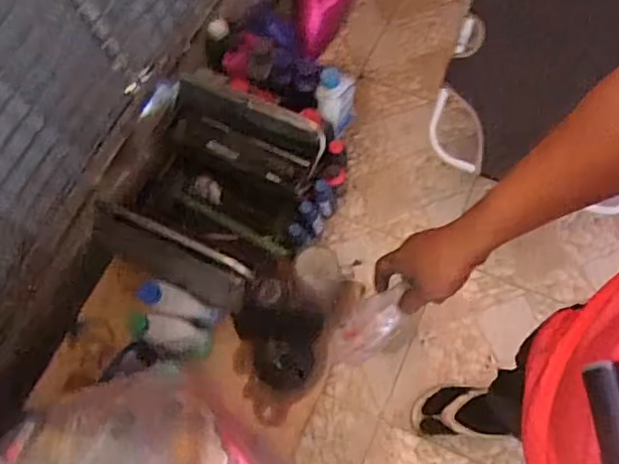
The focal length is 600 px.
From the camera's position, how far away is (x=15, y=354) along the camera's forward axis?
1.29 metres

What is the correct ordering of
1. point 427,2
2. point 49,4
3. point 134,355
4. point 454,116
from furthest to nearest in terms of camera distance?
1. point 427,2
2. point 454,116
3. point 134,355
4. point 49,4

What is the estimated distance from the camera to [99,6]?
48.71 inches

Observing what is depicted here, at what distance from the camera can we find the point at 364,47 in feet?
5.53

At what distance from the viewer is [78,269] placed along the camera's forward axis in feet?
4.54

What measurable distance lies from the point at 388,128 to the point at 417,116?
8.9 cm

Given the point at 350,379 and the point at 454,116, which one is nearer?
the point at 350,379

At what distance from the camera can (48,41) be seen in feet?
3.88

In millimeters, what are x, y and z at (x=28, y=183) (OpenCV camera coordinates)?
(-550, -100, 1259)

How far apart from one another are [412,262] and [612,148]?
0.763ft

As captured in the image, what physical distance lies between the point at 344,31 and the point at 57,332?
1.07m

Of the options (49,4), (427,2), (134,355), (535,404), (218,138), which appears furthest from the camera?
(427,2)

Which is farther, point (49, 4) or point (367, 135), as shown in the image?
point (367, 135)

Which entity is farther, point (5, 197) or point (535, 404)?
point (5, 197)

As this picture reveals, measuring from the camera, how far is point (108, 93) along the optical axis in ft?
4.53

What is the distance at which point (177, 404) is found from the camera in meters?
1.05

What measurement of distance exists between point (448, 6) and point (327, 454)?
4.219ft

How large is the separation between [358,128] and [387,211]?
25.5 cm

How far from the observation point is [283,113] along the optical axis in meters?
1.36

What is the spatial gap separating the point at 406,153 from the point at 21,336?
97.1cm

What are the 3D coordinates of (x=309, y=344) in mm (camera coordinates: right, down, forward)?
(10, 255, 1394)

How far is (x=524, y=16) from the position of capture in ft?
4.60

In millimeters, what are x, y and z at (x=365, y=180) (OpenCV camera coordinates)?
(154, -135, 1532)
